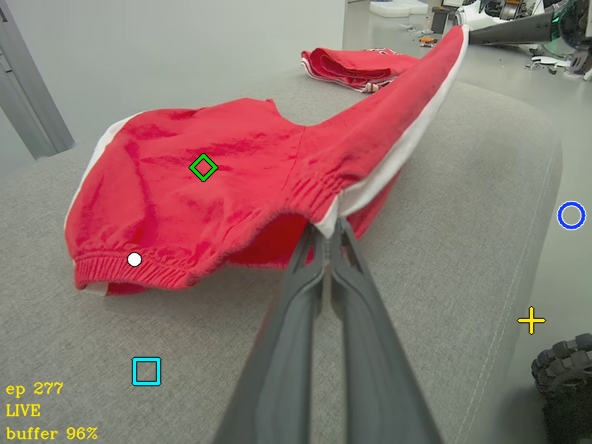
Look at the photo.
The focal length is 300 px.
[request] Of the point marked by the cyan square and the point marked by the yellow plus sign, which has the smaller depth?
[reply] the point marked by the cyan square
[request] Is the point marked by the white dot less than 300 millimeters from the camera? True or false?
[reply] true
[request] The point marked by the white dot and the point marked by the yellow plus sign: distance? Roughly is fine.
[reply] 671 millimeters
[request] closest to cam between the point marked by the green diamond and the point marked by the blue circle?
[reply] the point marked by the green diamond
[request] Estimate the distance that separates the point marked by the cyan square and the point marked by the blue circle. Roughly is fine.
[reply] 1008 millimeters
